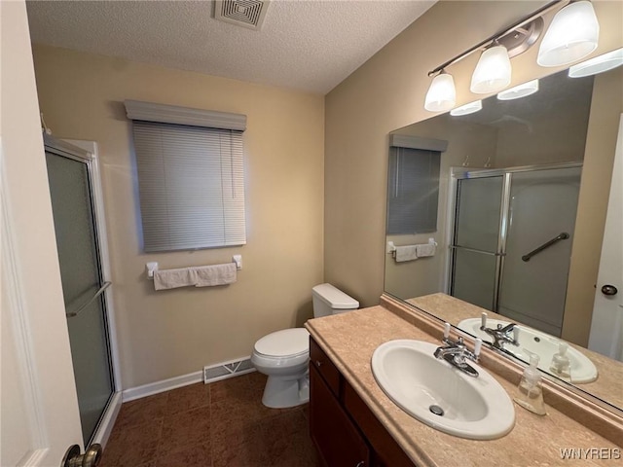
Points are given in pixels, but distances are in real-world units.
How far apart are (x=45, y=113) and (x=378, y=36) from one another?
1.99 metres

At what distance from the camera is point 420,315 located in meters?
1.30

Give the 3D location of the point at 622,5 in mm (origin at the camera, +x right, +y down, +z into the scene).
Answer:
(863, -633, 700)

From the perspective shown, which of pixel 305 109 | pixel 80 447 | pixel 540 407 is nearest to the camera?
pixel 80 447

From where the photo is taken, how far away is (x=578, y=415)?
2.41 feet

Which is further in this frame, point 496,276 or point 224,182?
point 224,182

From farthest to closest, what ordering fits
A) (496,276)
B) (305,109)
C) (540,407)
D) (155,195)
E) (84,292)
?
1. (305,109)
2. (155,195)
3. (84,292)
4. (496,276)
5. (540,407)

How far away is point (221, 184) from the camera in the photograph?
1.89 metres

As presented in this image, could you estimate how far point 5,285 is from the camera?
39 cm

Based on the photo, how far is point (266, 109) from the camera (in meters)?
1.98

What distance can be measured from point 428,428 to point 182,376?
194 centimetres

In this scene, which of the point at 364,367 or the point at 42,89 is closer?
the point at 364,367

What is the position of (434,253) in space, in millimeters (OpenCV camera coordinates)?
(651, 105, 1333)

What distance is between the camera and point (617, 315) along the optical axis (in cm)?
74

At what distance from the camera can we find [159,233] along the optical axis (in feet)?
5.81

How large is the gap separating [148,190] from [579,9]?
2145 millimetres

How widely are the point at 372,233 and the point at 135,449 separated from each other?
194 centimetres

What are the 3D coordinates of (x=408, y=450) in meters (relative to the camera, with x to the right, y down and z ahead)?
(0.25, 0.57, 0.66)

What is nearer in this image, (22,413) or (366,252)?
(22,413)

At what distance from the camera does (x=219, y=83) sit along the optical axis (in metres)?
1.83

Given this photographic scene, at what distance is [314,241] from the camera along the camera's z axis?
7.51 feet

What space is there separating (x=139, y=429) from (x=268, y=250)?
143 cm

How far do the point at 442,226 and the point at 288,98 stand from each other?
1.55 metres
